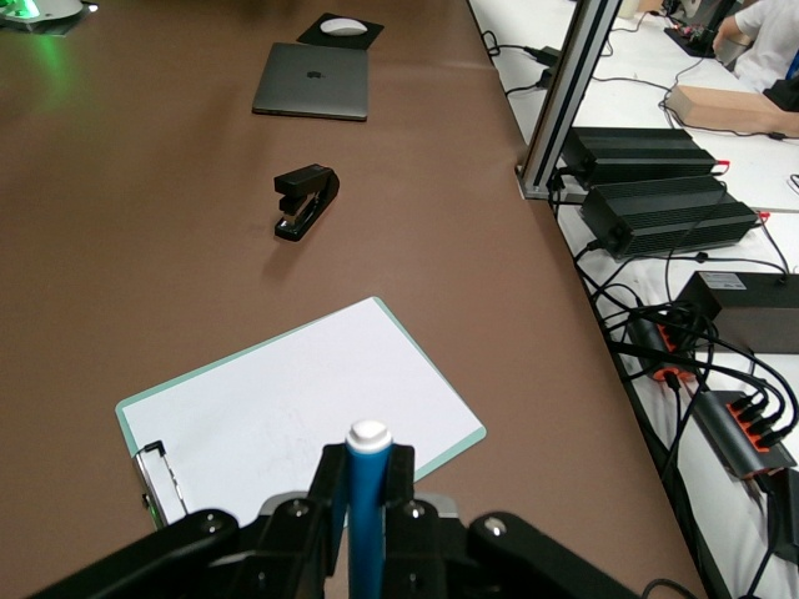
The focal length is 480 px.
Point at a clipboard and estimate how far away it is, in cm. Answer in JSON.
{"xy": [231, 436], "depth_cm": 46.8}
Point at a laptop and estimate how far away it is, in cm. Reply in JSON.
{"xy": [320, 81], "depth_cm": 97.3}
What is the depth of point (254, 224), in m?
0.681
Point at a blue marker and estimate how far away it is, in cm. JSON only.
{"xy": [367, 437], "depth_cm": 14.8}
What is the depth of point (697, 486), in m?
0.501
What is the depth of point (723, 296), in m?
0.582
